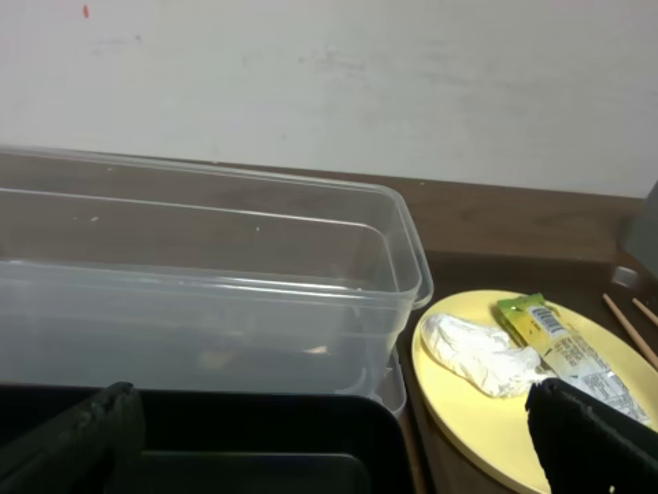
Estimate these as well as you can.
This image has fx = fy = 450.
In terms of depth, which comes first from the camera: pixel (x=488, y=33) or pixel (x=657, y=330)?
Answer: It looks like pixel (x=657, y=330) is nearer.
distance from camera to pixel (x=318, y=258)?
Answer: It's roughly 36.9 cm from the lens.
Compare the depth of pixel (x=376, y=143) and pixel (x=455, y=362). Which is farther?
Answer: Pixel (x=376, y=143), it's more distant.
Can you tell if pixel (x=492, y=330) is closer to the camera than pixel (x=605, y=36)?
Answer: Yes
